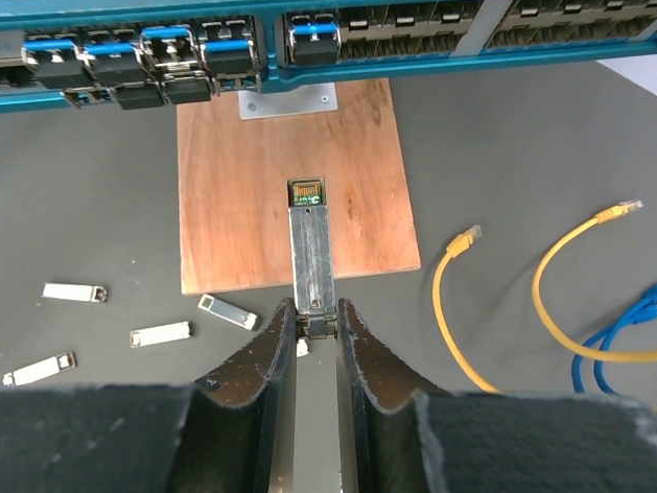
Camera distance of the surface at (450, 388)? I'd estimate 37 centimetres.
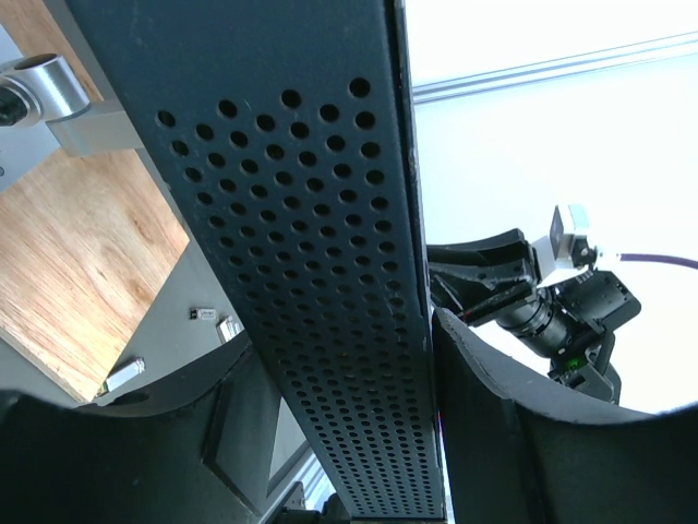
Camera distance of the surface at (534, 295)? I'd estimate 40 centimetres.
